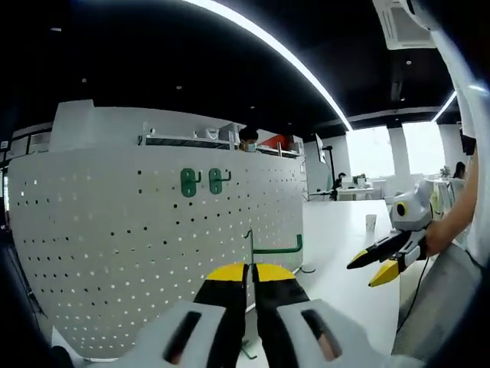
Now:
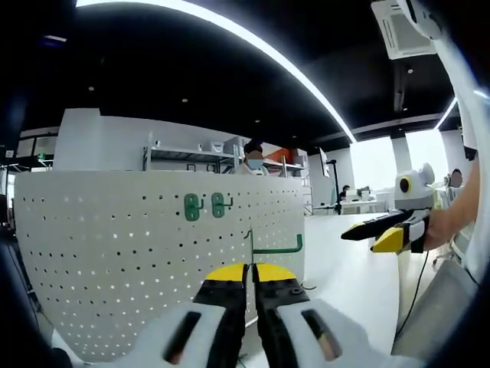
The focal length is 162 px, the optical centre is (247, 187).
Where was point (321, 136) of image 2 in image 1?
[317, 123]
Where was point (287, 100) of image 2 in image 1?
[283, 87]
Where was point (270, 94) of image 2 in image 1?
[266, 81]
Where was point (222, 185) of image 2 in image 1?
[219, 160]
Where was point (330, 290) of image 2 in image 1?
[329, 276]
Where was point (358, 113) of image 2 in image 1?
[355, 101]
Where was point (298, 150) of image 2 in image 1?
[293, 137]
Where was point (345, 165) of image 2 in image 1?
[341, 153]
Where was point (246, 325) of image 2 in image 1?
[246, 312]
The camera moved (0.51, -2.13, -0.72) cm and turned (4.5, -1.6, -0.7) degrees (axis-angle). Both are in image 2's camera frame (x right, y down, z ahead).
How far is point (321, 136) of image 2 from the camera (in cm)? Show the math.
Match in image 1: (317, 123)
Lens distortion: too large to triangulate
Estimated depth ≈ 460.5 cm
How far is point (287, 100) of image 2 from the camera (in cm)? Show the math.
Match in image 1: (283, 87)
Lens distortion: too large to triangulate
Estimated depth ≈ 277.7 cm
